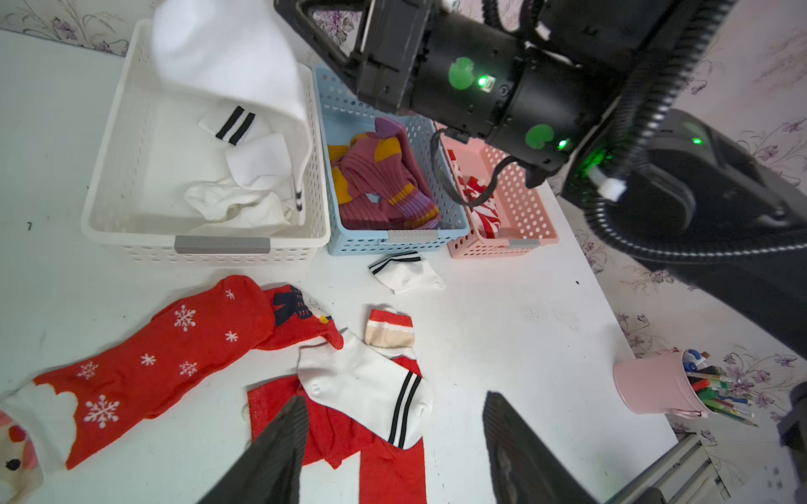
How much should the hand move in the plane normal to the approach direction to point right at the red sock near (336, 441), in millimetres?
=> 66 millimetres left and 222 millimetres down
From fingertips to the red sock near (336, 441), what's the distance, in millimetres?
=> approx 261 millimetres
